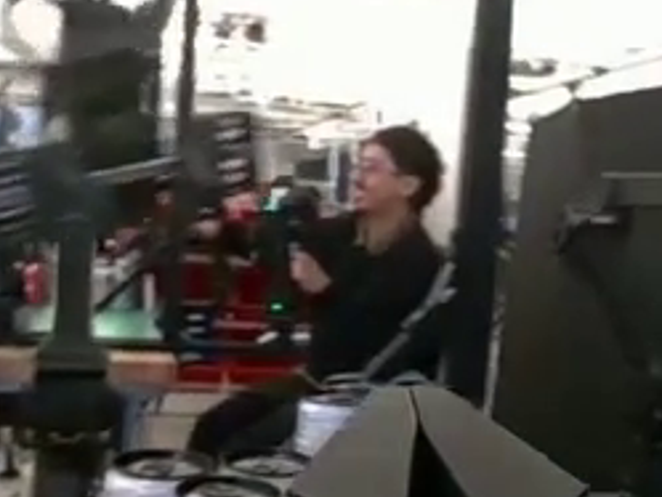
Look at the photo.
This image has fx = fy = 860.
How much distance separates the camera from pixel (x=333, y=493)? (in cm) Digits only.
7.4
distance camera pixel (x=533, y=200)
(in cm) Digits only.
376.5
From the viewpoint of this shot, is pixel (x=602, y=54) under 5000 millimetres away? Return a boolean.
True
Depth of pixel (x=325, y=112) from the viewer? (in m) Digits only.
4.726
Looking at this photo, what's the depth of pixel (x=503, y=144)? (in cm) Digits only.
81.3
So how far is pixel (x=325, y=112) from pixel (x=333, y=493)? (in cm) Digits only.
471.3
